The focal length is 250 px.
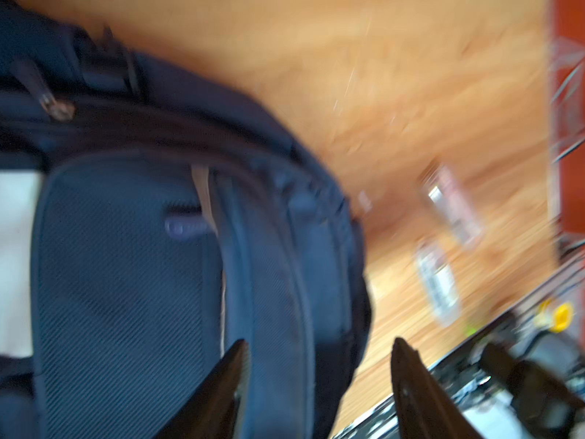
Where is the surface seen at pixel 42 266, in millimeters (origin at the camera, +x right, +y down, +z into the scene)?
(-144, 25, 161)

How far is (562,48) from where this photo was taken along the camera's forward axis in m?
0.37

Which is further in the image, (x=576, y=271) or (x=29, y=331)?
(x=576, y=271)

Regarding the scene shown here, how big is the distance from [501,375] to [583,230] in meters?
0.36

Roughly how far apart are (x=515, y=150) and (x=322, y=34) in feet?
1.17

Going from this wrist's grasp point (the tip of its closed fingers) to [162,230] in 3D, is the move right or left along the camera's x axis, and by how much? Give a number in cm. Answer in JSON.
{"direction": "left", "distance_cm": 9.3}

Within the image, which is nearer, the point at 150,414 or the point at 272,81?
the point at 150,414

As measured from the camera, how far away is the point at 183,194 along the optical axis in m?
0.17

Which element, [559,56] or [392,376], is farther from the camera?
[559,56]

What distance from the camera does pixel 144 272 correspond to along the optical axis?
17.2 cm

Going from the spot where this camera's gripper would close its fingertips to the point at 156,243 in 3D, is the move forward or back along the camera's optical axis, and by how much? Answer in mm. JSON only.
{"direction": "forward", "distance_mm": 76}

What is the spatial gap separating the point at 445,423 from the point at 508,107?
1.518 ft

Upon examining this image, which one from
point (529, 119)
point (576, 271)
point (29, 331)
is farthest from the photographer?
point (576, 271)

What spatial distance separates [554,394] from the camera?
0.975 ft

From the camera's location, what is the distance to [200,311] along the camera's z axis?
181 millimetres

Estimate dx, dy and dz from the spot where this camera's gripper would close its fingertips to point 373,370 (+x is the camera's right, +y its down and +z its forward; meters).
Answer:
(0.114, 0.163, 0.270)

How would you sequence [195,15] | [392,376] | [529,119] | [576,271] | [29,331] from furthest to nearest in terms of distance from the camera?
[576,271], [529,119], [195,15], [29,331], [392,376]

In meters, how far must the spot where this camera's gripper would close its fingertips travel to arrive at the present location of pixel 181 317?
0.12

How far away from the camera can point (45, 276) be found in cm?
16.1

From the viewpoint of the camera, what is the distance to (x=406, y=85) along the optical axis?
0.956 ft

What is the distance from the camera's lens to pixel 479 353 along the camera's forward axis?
414 mm

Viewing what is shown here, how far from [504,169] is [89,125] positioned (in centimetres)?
50.9

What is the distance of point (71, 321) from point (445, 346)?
481mm

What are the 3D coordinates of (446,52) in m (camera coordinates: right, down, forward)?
(0.204, -0.206, 0.297)

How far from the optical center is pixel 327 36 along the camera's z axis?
0.26 m

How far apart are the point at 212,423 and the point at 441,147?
37.1 cm

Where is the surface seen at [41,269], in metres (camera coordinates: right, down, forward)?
(-0.145, 0.027, 0.161)
